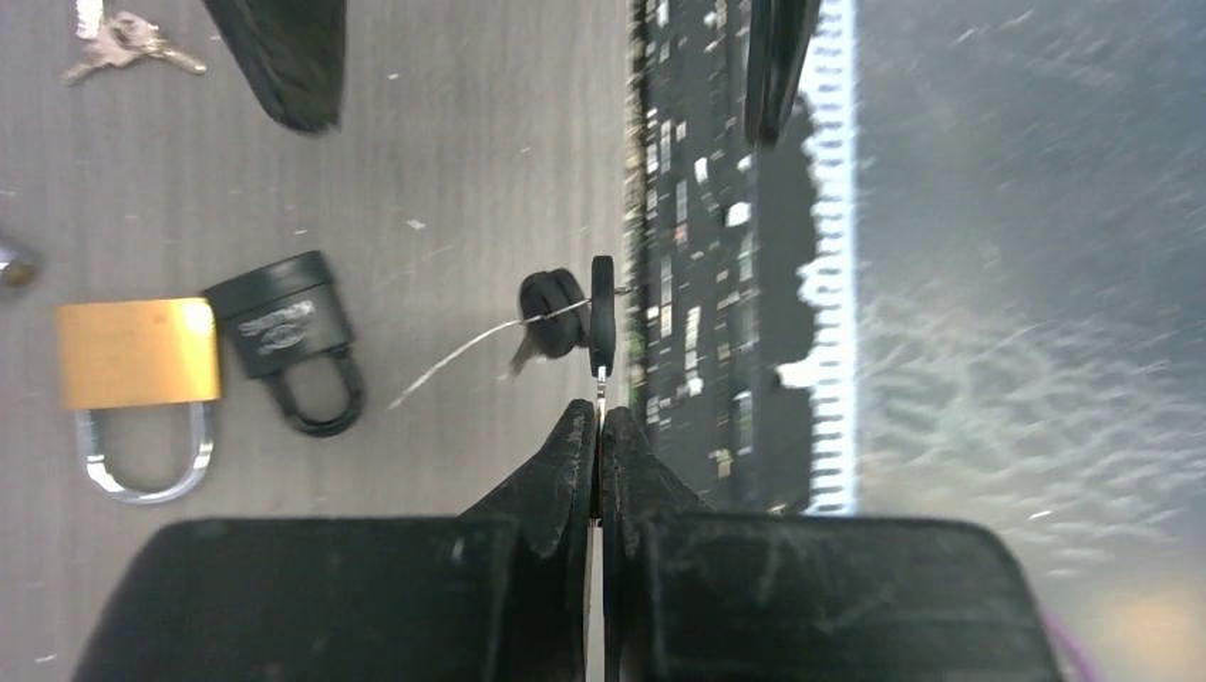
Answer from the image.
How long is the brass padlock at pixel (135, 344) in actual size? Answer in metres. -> 0.099 metres, roughly.
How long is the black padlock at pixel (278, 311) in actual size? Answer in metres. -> 0.087 metres, roughly.
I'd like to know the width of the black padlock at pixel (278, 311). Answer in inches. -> Somewhere near 2.0 inches.
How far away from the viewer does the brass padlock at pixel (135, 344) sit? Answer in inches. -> That's 11.3 inches.
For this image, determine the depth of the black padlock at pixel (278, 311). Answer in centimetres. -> I'd estimate 28.9 centimetres.
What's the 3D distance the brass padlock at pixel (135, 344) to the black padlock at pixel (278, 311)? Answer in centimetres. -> Estimated: 6.8 centimetres.
